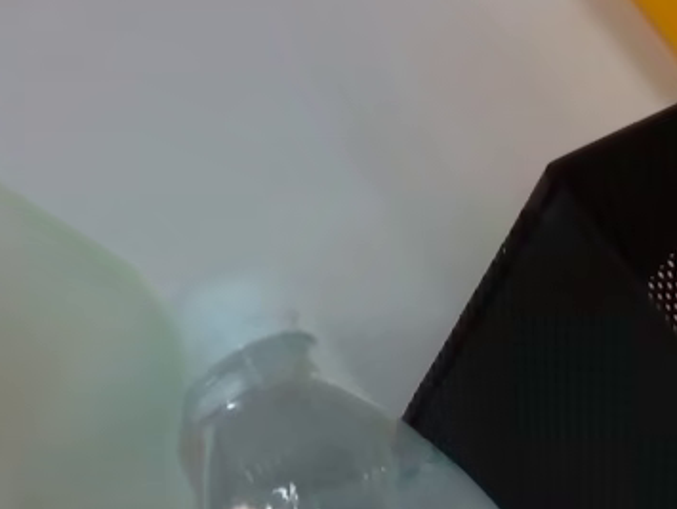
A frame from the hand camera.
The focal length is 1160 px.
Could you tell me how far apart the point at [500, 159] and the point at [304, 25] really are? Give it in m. 0.067 m
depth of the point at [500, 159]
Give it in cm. 32.1 cm
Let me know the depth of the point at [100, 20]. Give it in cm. 32.2 cm
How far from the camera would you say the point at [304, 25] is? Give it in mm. 333 mm
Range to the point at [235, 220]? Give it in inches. 11.7 in
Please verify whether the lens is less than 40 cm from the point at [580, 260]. Yep
